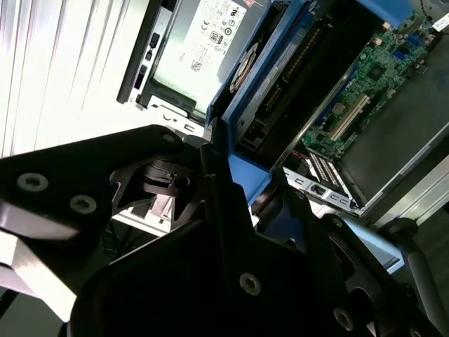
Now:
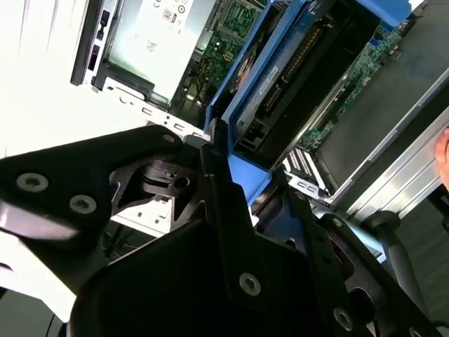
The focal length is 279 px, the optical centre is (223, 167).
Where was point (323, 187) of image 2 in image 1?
[351, 198]
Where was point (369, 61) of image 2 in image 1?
[394, 74]
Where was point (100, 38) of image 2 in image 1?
[148, 59]
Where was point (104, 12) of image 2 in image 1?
[154, 34]
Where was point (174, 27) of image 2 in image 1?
[220, 48]
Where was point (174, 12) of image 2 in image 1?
[220, 34]
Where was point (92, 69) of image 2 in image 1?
[138, 87]
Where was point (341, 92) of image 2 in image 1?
[366, 104]
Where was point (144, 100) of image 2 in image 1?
[187, 117]
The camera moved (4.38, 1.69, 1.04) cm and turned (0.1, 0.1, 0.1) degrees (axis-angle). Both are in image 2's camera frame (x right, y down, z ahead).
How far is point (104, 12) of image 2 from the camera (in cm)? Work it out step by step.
Same point in image 1: (154, 34)
Lens distortion: small
Corrected for the turn = (154, 34) rotated by (-0.1, -0.1, -0.1) degrees = (153, 35)
Parallax in x = 153 - 104 = 49 px
Pixels from centre = 153 - 223 = -70 px
Depth = (focal length · move right - pixels from centre · move ahead) / parallax = (279 · 4.38 - (-70) · 1.04) / 49 = (1222.02 - (-72.8)) / 49 = 1294.82 / 49 = 26.4 cm
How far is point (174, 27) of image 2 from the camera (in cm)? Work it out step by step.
Same point in image 1: (220, 48)
Lens distortion: small
Corrected for the turn = (220, 48) rotated by (-0.1, -0.1, -0.1) degrees = (219, 49)
Parallax in x = 219 - 174 = 45 px
Pixels from centre = 219 - 223 = -4 px
Depth = (focal length · move right - pixels from centre · move ahead) / parallax = (279 · 4.38 - (-4) · 1.04) / 45 = (1222.02 - (-4.16)) / 45 = 1226.18 / 45 = 27.2 cm
